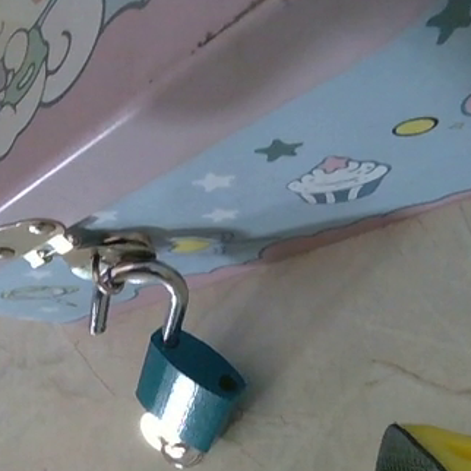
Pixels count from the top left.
### L/R offset to the padlock at (189, 388) from the tips? (Unit: m)
right: 0.006

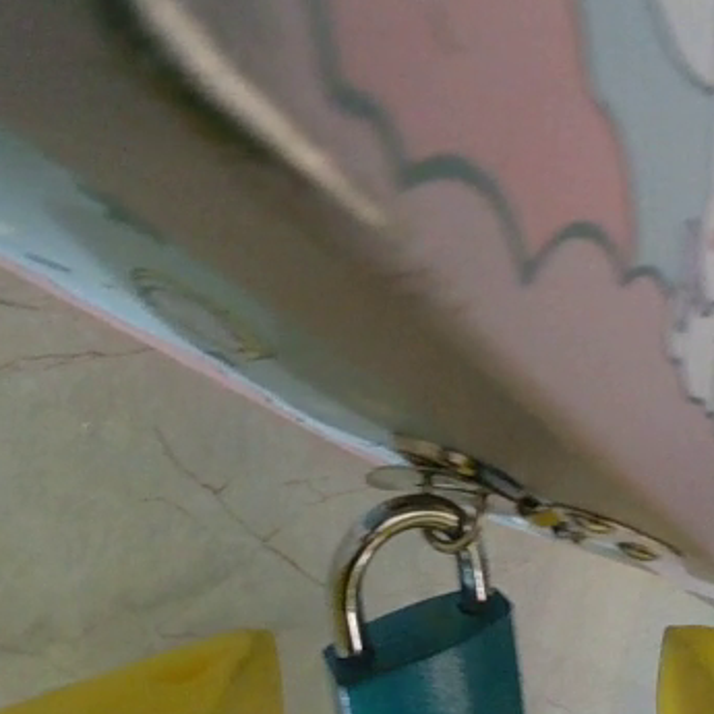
### L/R offset to the padlock at (425, 675) from the tips? (Unit: m)
left: 0.005

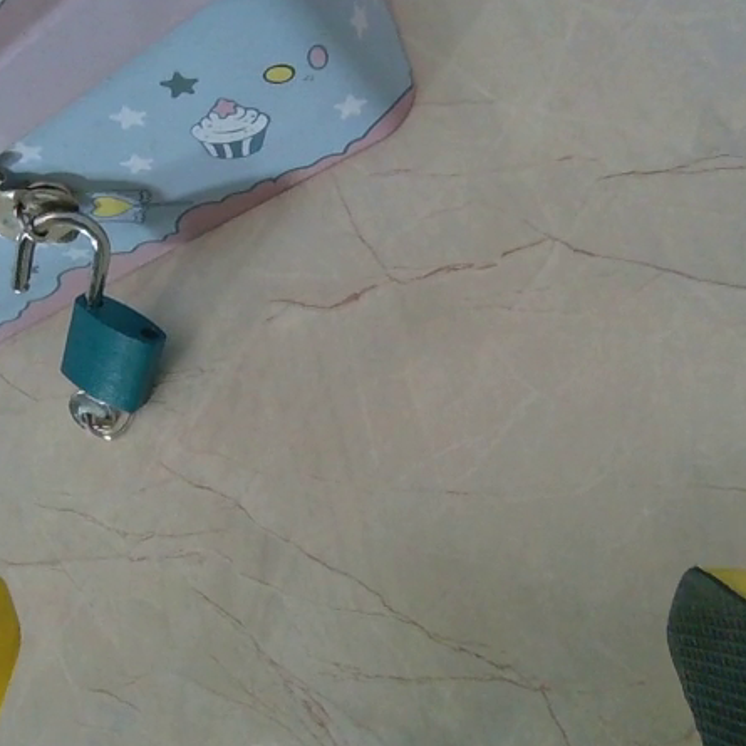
### L/R offset to the teal padlock at (114, 344) from the tips? (Unit: m)
left: 0.057

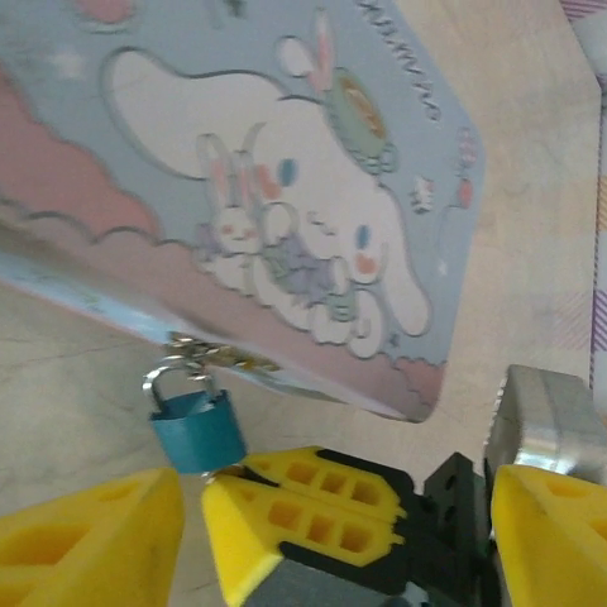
### L/R offset to the padlock at (195, 424) from the tips? (Unit: m)
left: 0.042

